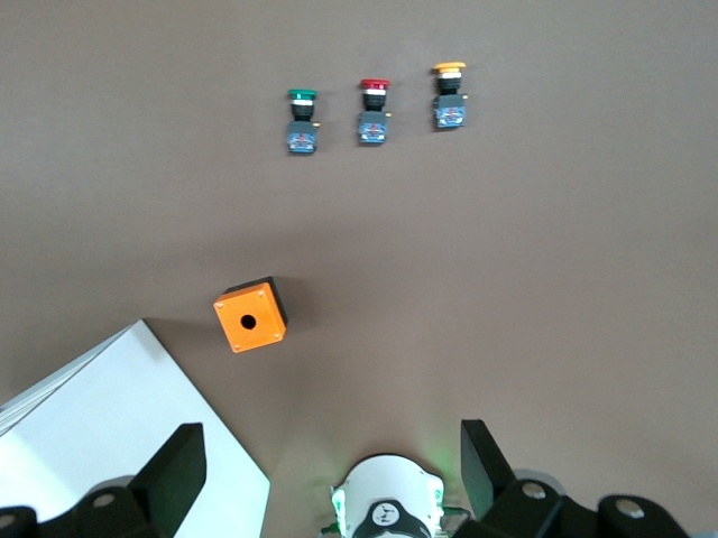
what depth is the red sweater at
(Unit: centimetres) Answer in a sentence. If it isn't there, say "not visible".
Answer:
not visible
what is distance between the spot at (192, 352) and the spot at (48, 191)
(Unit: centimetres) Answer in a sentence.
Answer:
The direct distance between the spot at (192, 352) and the spot at (48, 191) works out to 30.1 cm.
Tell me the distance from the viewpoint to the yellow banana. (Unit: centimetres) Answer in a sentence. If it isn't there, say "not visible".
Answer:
not visible
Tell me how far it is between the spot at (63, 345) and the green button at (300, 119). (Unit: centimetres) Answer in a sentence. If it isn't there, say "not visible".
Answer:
As the crow flies, the spot at (63, 345) to the green button at (300, 119) is 50.0 cm.
